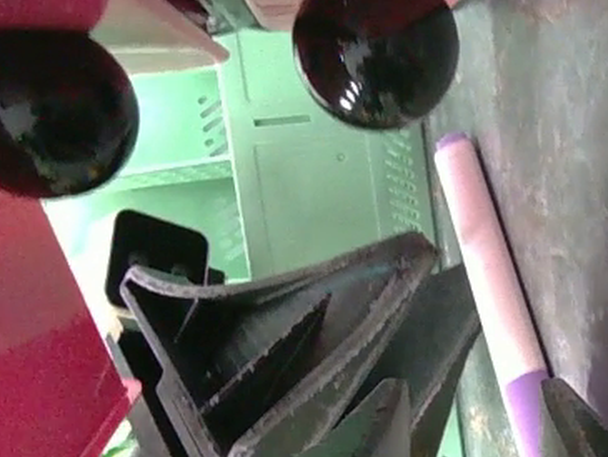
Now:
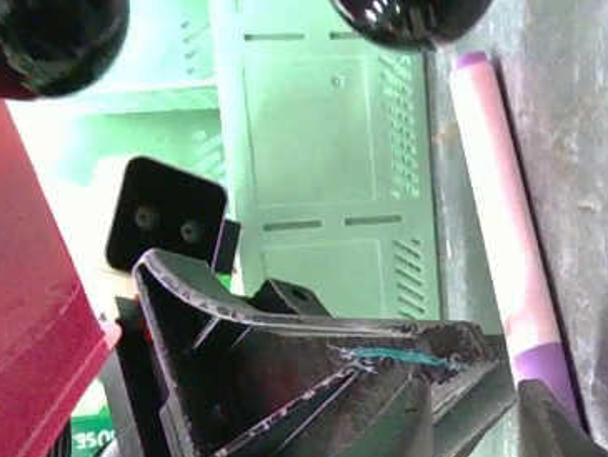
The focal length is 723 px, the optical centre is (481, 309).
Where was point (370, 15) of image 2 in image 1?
[345, 104]
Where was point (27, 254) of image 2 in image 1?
[60, 328]
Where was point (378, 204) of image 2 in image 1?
hidden
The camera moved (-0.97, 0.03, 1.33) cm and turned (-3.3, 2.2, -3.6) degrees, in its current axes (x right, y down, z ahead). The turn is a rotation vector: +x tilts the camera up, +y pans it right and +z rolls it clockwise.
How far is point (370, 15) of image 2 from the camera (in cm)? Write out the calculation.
Same point in image 1: (345, 104)
Lens distortion: small
Corrected for the turn = (345, 104) rotated by (3.3, -2.2, 3.6) degrees = (328, 47)
Shift in x = 328 - 370 = -42 px
Pixels from centre = 328 - 481 = -153 px
Depth = (focal length * move right - pixels from centre * move ahead) / shift = (723 * (-0.97) - (-153) * 1.33) / (-42) = (-701.31 - (-203.49)) / (-42) = -497.82 / (-42) = 11.9 cm
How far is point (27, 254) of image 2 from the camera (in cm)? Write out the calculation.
Same point in image 1: (60, 328)
Lens distortion: small
Corrected for the turn = (60, 328) rotated by (3.3, -2.2, 3.6) degrees = (22, 258)
Shift in x = 22 - 27 = -5 px, too small to triangulate
Estimated depth ~ 16.7 cm
